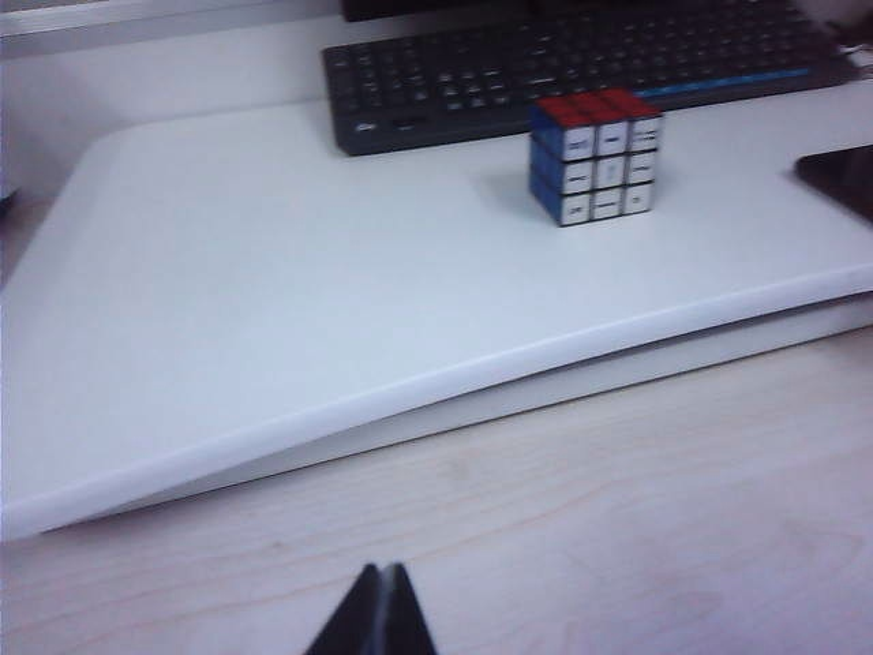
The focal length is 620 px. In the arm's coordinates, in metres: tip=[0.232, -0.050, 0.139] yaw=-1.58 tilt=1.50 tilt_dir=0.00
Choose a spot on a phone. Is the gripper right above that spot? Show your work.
Phone: at (846, 178)
Going straight down, the gripper lands: below the image
Offset right in the image ≈ 0.231 m
Offset up in the image ≈ 0.291 m
Image right, in the arm's axes = (cos(yaw), sin(yaw)) = (cos(-1.58), sin(-1.58)) = (-0.009, -1.000)
Image up, in the arm's axes = (-sin(yaw), cos(yaw)) = (1.000, -0.009)
Move = offset right · image right + offset up · image up = 0.231 · (-0.009, -1.000) + 0.291 · (1.000, -0.009) = (0.289, -0.234) m
Goal = tip + move = (0.232, -0.050) + (0.289, -0.234) = (0.521, -0.284) m
Length of the move = √(0.289² + (-0.234)²) = 0.372 m
Lined up (within 0.02 m)? 0.372 ≥ 0.02, so no
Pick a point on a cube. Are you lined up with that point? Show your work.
Cube: at (594, 156)
Going straight down, the gripper lands: below the image
Offset right in the image ≈ 0.082 m
Offset up in the image ≈ 0.274 m
Image right, in the arm's axes = (cos(yaw), sin(yaw)) = (cos(-1.58), sin(-1.58)) = (-0.009, -1.000)
Image up, in the arm's axes = (-sin(yaw), cos(yaw)) = (1.000, -0.009)
Move = offset right · image right + offset up · image up = 0.082 · (-0.009, -1.000) + 0.274 · (1.000, -0.009) = (0.273, -0.084) m
Goal = tip + move = (0.232, -0.050) + (0.273, -0.084) = (0.505, -0.134) m
Length of the move = √(0.273² + (-0.084)²) = 0.286 m
Lined up (within 0.02 m)? 0.286 ≥ 0.02, so no
